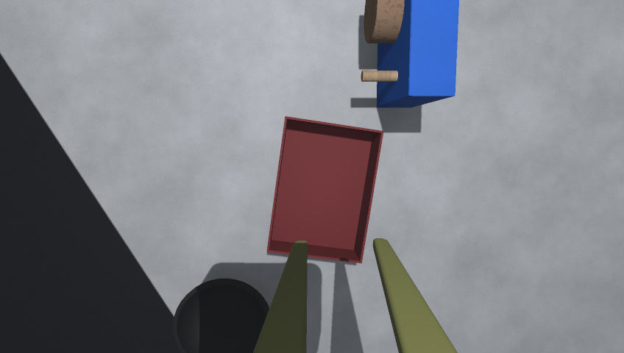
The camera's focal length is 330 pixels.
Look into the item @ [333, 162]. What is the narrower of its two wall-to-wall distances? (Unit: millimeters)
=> 73 mm
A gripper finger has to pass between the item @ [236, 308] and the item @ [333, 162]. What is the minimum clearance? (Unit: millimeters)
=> 34 mm
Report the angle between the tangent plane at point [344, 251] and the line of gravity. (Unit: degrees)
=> 2°
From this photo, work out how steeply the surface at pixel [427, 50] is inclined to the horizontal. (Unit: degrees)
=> 0°
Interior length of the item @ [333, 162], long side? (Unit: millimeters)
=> 103 mm
